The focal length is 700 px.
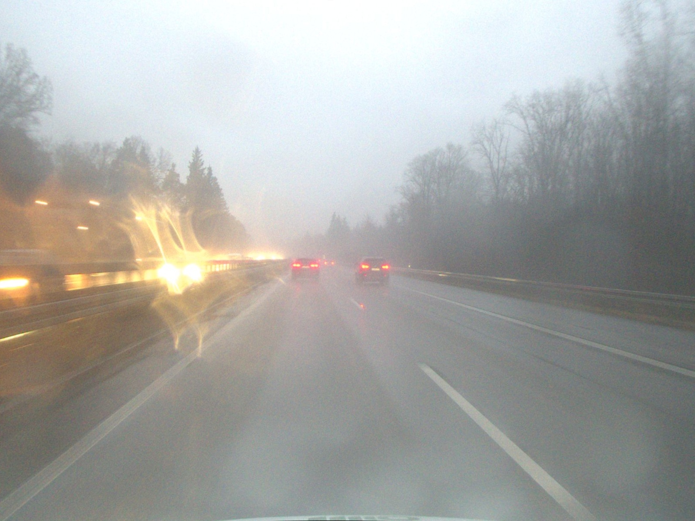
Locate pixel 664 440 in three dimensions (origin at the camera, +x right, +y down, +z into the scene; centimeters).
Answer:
(271, 147, 608)

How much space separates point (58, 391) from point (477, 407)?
459 cm

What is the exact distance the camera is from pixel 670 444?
241 inches

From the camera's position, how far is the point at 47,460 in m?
5.23

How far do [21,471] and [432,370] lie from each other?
20.2 feet

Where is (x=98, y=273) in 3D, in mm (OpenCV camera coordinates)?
(-4180, 215, 11670)

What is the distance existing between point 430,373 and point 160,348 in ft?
15.4

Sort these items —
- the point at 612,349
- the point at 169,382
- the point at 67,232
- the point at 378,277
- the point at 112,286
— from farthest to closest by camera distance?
the point at 378,277
the point at 67,232
the point at 112,286
the point at 612,349
the point at 169,382

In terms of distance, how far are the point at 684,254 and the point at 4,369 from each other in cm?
1602

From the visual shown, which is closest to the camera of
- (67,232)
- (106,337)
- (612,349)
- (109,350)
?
(109,350)

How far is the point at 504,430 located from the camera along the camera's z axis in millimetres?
6414

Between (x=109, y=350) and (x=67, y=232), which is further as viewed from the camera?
(x=67, y=232)

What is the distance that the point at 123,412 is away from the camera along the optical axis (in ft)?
22.7

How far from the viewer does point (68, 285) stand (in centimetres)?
1138

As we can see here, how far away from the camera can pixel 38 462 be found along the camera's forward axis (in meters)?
5.15

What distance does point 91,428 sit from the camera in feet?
20.2

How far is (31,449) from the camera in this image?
18.1ft

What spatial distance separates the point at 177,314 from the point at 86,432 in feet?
33.3

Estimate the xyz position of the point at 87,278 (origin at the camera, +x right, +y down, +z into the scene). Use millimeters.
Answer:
(-4505, 303, 12040)

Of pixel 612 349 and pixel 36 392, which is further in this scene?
pixel 612 349

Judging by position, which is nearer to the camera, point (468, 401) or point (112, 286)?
point (468, 401)

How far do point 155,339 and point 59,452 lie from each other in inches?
263

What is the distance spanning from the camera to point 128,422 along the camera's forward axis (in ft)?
21.4
